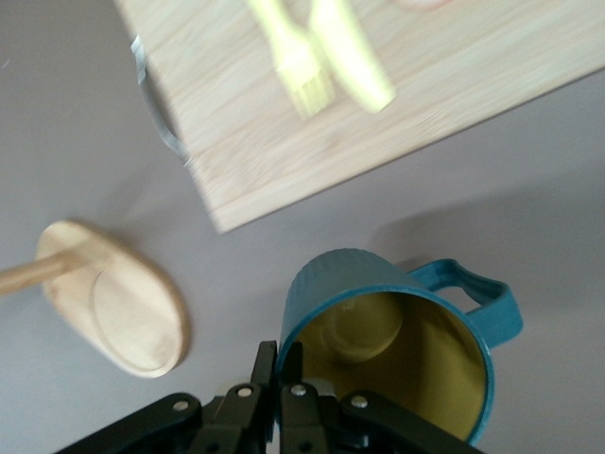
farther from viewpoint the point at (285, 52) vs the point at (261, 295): point at (261, 295)
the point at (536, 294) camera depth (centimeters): 23.7
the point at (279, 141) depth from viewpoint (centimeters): 27.0
